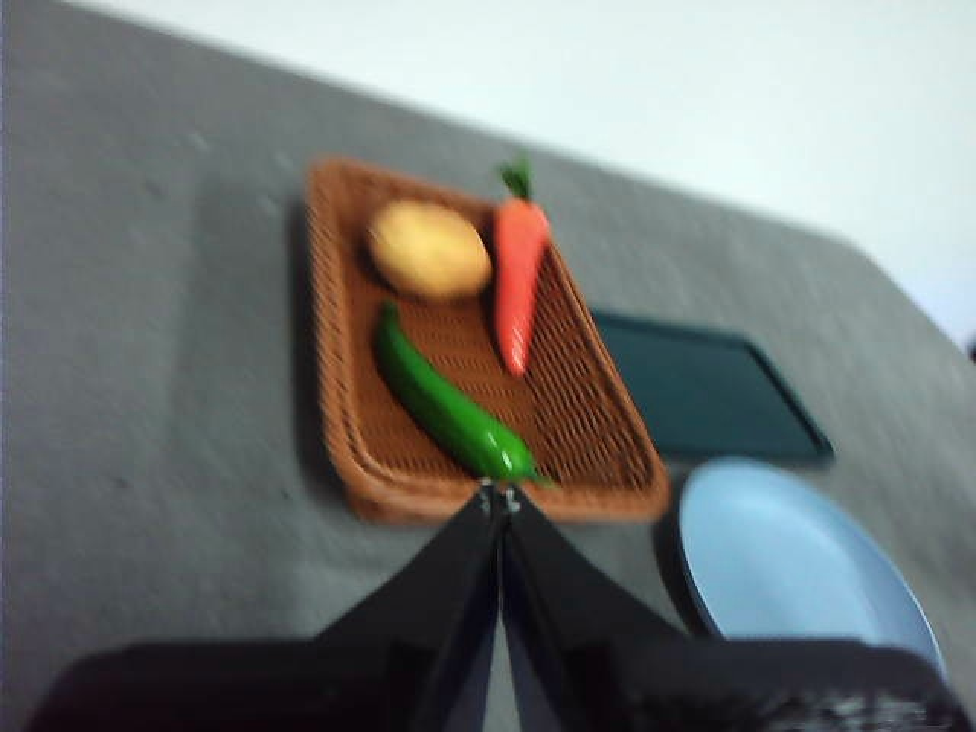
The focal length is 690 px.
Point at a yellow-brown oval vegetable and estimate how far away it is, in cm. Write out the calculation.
Pixel: (429, 252)
Edge pixels: (366, 230), (492, 272)
Span in the image = √((492 - 366)² + (272 - 230)²) = 133 px
True span ≈ 9.0 cm
Depth = focal length · true span / span in the image = 690 · 9.0 / 133 = 46.7 cm
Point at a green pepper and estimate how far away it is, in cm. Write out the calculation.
Pixel: (446, 409)
Edge pixels: (427, 431), (465, 395)
Span in the image = √((465 - 427)² + (431 - 395)²) = 52 px
True span ≈ 2.9 cm
Depth = focal length · true span / span in the image = 690 · 2.9 / 52 = 38.5 cm
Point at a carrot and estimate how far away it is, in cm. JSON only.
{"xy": [517, 278], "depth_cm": 48.7}
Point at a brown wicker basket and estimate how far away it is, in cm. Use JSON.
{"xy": [346, 439], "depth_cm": 30.5}
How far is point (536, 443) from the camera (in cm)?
43.5
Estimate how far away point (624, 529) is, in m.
0.431
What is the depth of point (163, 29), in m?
0.613
